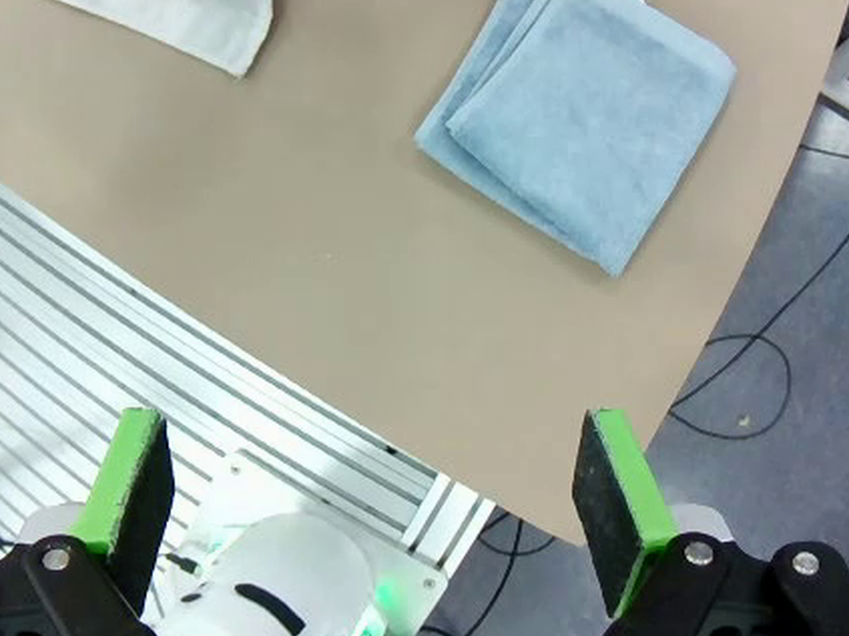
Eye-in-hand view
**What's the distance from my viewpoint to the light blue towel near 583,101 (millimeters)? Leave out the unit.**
502

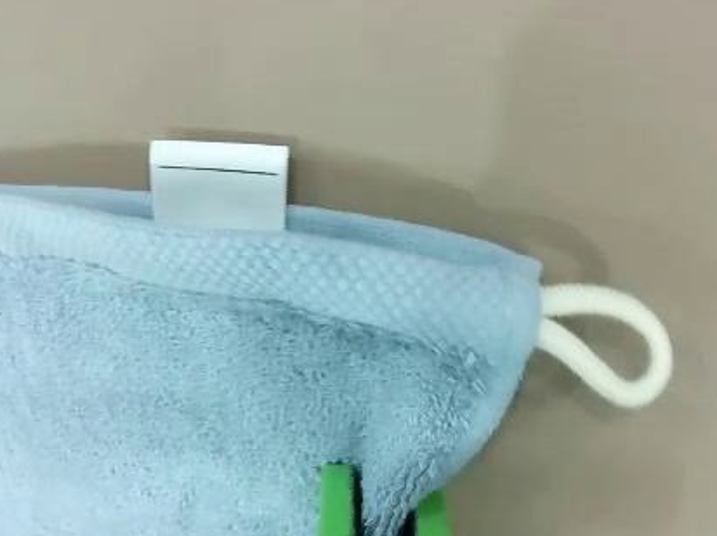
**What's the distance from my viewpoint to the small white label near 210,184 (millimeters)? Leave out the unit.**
128

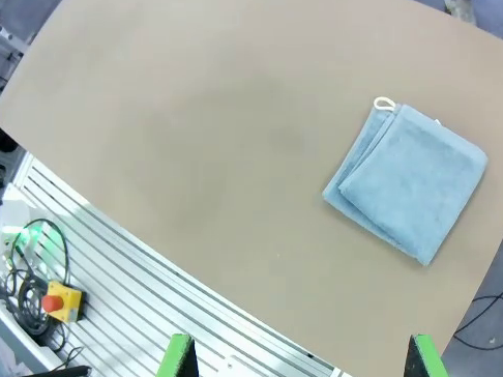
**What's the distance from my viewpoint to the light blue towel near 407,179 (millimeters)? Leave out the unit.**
503

